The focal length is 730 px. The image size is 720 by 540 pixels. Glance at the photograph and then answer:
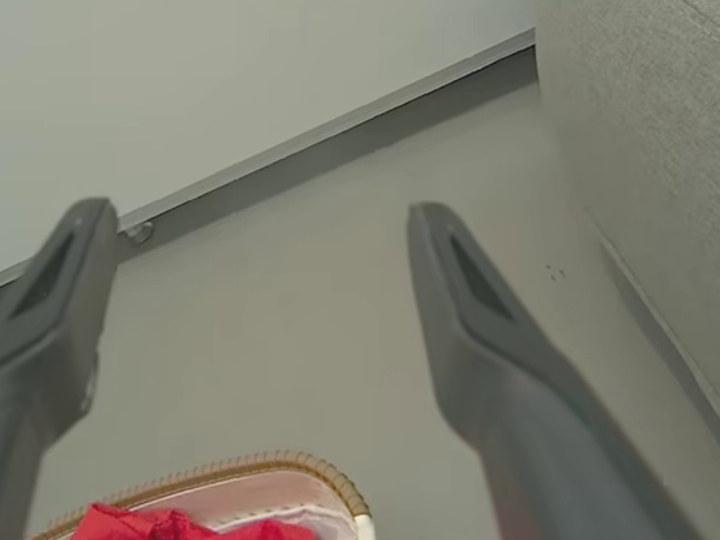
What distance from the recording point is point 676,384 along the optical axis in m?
0.604

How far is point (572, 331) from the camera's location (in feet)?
2.184

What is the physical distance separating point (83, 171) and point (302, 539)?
1.750 feet

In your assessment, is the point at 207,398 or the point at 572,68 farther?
the point at 207,398

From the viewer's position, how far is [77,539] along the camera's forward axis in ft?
1.633

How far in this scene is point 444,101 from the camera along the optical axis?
36.87 inches

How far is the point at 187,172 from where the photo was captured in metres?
0.864

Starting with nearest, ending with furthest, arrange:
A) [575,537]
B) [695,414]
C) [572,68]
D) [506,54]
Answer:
1. [575,537]
2. [572,68]
3. [695,414]
4. [506,54]

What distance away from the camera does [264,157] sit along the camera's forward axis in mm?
872

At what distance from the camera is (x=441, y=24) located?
31.47 inches

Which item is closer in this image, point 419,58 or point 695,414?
point 695,414

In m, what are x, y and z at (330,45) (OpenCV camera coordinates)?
(-0.032, -0.248, 0.789)

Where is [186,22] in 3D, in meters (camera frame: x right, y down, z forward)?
(-0.182, -0.264, 0.738)

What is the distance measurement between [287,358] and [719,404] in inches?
16.56

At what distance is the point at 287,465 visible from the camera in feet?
1.619

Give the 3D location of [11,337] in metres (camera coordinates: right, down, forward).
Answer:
(-0.041, 0.008, 0.081)

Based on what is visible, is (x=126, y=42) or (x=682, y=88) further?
(x=126, y=42)

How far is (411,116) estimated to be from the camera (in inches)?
36.99

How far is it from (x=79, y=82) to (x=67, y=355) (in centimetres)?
75.8

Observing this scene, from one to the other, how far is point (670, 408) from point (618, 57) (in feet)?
1.004

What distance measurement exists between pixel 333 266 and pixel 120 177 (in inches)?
11.08

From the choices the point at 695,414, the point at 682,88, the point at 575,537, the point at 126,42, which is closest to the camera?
the point at 575,537
